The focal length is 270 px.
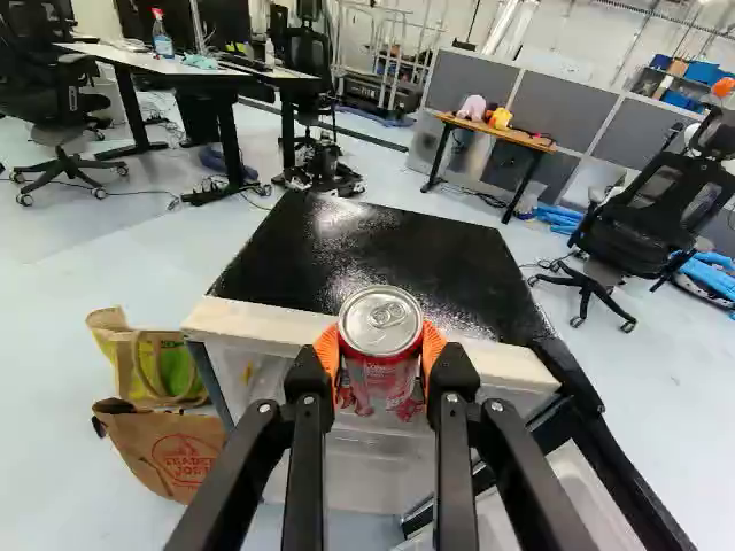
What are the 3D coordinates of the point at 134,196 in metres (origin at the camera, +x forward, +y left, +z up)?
(1.899, 1.706, 0.632)

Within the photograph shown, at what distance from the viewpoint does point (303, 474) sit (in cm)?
9.5

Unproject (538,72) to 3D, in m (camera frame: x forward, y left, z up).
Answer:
(2.374, -1.406, 1.886)

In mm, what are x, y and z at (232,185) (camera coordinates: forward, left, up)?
(2084, 1108, 773)

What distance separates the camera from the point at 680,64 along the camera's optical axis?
4483 mm

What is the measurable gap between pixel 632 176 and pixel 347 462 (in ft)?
8.422

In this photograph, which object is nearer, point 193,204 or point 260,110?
point 193,204

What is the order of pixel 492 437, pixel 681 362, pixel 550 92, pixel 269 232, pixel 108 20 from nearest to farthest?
pixel 492 437 → pixel 269 232 → pixel 681 362 → pixel 550 92 → pixel 108 20

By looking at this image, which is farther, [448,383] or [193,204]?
[193,204]

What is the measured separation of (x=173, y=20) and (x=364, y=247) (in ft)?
7.223

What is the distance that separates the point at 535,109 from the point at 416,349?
3.243 m

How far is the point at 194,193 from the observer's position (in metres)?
1.921

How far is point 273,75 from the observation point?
1659 millimetres

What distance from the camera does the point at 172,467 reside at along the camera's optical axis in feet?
2.347

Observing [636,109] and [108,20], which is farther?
[108,20]

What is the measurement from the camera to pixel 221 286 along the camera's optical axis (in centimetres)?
33.9

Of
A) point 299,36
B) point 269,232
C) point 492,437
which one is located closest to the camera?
point 492,437

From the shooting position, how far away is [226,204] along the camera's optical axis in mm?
2030

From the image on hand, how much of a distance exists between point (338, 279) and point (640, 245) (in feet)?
6.105

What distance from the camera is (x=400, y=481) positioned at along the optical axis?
0.761 meters

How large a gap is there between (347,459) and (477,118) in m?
2.767

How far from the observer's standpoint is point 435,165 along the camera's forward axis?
9.269ft

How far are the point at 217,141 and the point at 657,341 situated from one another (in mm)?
4273
